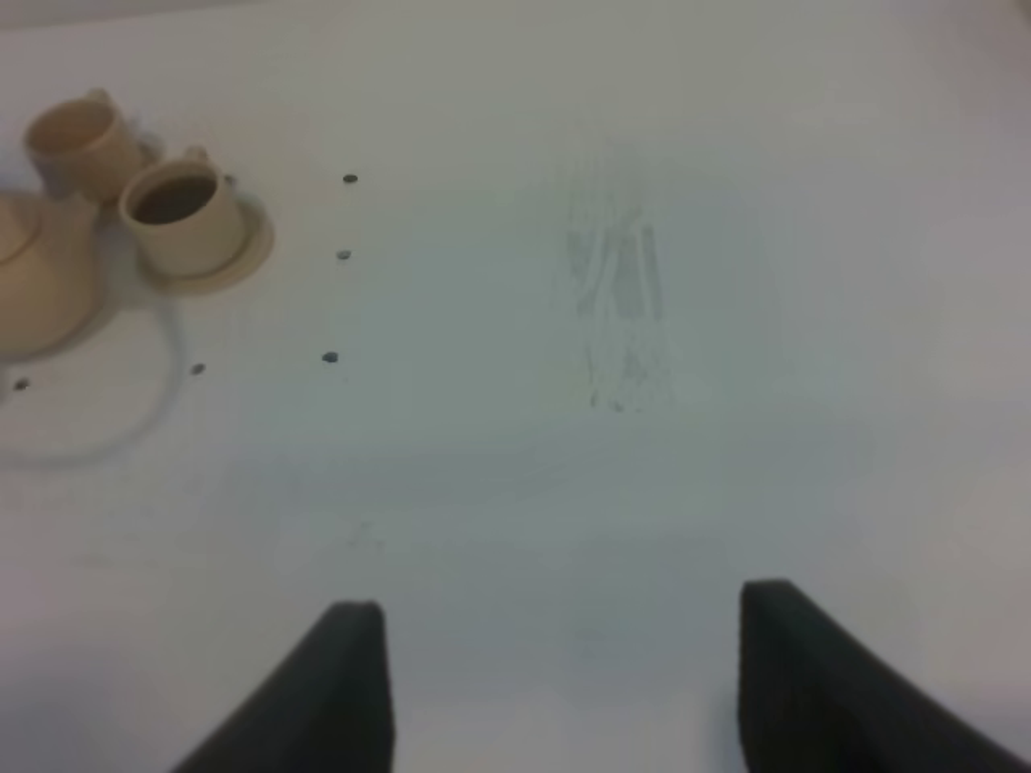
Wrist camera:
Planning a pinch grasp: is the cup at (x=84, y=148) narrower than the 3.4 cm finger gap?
Nope
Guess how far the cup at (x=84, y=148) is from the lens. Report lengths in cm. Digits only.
54.7
